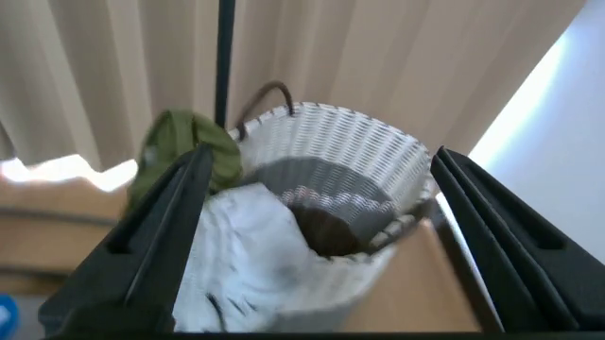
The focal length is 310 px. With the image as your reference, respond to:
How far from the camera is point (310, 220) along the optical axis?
0.785m

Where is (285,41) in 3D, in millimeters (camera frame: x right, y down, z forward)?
(-35, -313, 743)

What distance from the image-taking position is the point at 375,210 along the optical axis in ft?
2.348

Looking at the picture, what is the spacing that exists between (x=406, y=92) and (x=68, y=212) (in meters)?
0.935

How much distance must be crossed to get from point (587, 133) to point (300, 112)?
23.83 inches

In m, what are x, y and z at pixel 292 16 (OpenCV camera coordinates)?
(-0.018, -0.354, 0.706)

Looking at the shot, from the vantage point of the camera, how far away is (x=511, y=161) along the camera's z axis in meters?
0.803

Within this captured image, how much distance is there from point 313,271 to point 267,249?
61mm

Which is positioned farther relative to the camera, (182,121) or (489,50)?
(489,50)

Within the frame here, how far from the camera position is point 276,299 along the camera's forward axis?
347mm

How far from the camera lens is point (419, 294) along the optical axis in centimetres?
84.8

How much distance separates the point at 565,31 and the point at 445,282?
2.297ft

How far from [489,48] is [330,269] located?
0.695 meters

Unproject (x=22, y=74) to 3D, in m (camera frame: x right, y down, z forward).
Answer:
(-0.627, -0.217, 0.685)

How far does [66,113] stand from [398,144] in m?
0.818

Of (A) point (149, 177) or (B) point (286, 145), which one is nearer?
(A) point (149, 177)

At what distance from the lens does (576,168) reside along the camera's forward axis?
659 mm

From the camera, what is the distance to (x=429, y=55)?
0.759 metres

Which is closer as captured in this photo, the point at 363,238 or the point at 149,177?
the point at 149,177

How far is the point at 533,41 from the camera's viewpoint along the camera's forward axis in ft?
2.338

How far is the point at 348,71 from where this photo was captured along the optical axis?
803 mm
